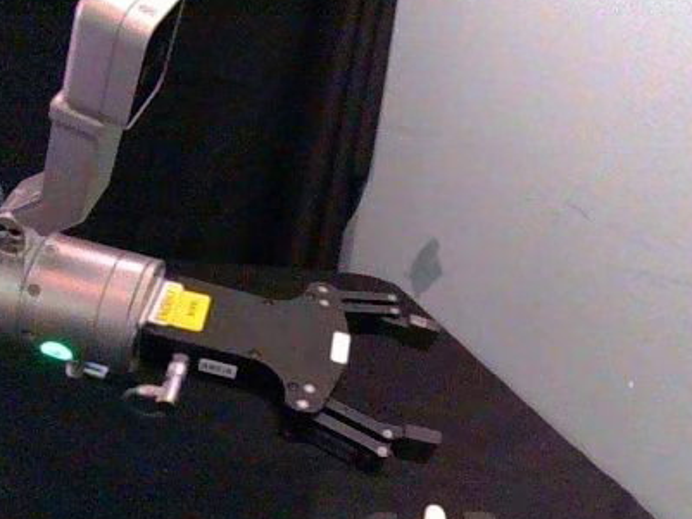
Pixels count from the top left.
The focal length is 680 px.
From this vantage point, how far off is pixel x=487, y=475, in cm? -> 49.1 centimeters
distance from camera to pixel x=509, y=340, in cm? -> 65.7 centimeters
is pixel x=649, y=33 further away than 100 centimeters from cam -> no
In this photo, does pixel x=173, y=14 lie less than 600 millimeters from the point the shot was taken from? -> yes
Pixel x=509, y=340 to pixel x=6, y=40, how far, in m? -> 0.640 meters
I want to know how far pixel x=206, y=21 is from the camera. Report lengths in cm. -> 87.7 centimeters
